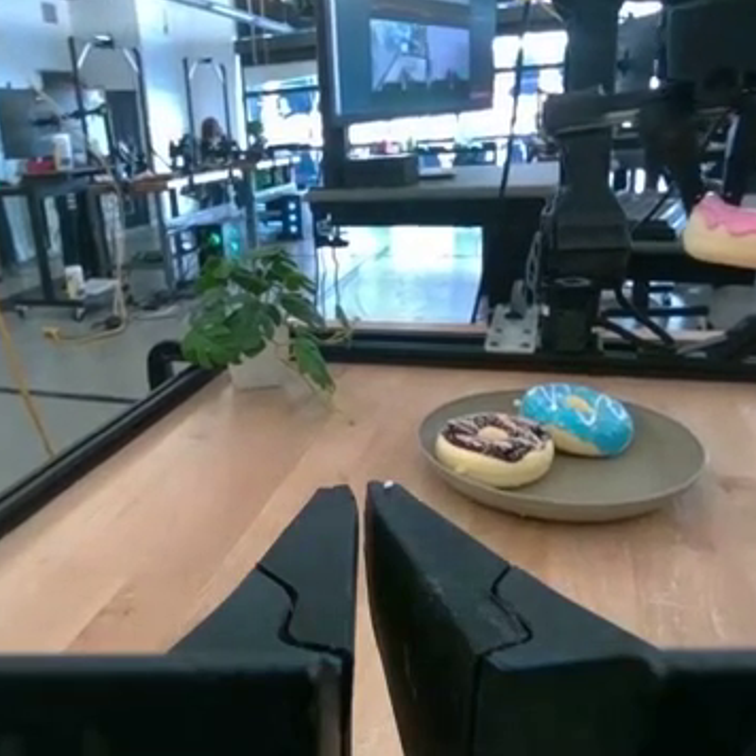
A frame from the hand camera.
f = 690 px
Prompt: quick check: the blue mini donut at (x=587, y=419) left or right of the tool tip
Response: right

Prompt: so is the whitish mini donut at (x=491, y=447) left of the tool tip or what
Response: Nope.

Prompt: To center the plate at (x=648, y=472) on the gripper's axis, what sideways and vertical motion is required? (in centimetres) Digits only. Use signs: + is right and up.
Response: (24, -17)

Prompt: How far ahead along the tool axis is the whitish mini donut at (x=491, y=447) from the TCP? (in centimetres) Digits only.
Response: 33

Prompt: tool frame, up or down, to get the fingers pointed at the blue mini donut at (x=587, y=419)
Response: down

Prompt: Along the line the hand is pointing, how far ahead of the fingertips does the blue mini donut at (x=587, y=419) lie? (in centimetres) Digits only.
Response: 36

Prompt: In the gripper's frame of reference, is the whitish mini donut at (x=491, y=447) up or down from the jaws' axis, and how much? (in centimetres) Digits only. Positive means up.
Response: -15

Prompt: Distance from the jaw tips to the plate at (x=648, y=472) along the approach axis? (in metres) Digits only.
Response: 0.33

